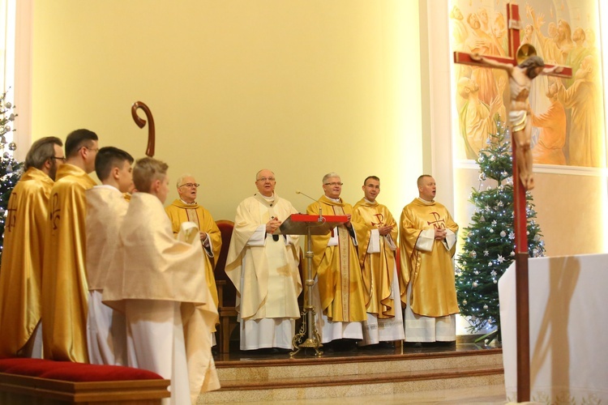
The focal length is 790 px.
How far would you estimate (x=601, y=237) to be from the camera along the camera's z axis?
43.3ft

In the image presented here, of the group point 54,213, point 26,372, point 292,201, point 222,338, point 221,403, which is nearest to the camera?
point 26,372

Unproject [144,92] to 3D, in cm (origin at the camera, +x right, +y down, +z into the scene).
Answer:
(-212, -146, 1055)

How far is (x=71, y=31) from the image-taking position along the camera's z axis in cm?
1027

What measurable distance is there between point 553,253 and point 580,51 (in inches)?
138

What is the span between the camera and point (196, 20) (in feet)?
35.9

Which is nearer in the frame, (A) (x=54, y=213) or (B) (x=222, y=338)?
(A) (x=54, y=213)

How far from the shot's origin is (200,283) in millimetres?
4496

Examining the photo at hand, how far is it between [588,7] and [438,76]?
3.53 meters

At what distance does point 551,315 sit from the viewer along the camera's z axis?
4.36 metres

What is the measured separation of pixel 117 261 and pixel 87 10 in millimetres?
6772

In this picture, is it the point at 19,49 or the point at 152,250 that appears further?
the point at 19,49

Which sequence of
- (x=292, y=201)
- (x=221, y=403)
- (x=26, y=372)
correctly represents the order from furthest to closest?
1. (x=292, y=201)
2. (x=221, y=403)
3. (x=26, y=372)

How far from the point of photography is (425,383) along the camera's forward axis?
322 inches

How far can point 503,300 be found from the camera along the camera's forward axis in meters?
4.52

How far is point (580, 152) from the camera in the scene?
13.1 metres

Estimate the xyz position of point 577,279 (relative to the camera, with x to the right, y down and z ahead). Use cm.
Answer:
(147, 41, 425)

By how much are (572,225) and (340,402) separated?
7041 millimetres

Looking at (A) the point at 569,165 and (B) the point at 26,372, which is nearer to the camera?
(B) the point at 26,372

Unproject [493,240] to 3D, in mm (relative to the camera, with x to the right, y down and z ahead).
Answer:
(2535, 505, 10625)

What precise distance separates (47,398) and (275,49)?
808 centimetres

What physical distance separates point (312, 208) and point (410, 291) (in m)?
1.63

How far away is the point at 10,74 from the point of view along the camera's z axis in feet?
31.8
